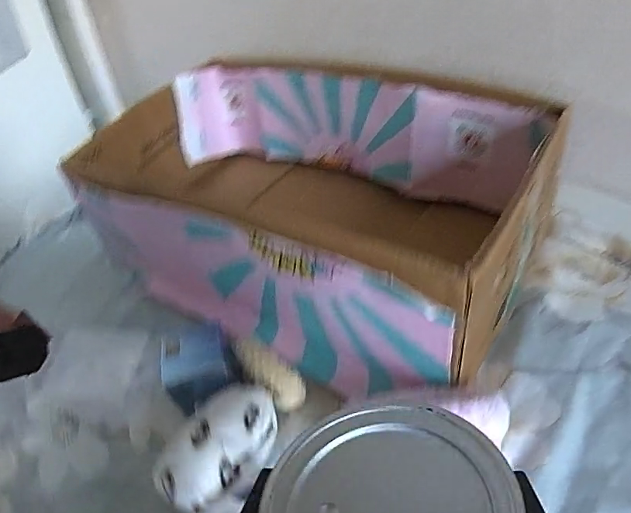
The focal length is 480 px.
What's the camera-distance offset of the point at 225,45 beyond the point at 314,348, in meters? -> 0.156 m
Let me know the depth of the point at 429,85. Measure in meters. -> 0.295 m
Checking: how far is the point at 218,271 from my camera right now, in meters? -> 0.256 m
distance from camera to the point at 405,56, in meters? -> 0.313 m
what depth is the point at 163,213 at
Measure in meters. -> 0.251 m
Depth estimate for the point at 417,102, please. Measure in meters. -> 0.304 m
